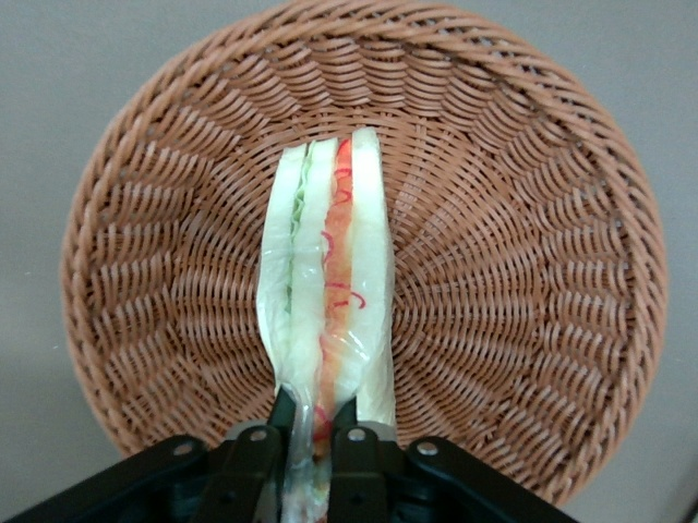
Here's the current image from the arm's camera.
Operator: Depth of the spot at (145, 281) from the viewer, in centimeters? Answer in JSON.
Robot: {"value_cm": 23.4}
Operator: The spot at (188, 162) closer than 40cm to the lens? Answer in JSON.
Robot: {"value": true}
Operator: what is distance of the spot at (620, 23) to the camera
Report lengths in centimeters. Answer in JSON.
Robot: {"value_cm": 22.1}
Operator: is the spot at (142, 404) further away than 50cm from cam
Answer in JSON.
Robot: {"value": false}
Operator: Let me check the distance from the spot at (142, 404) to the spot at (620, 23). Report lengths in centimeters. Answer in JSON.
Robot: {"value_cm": 32.9}
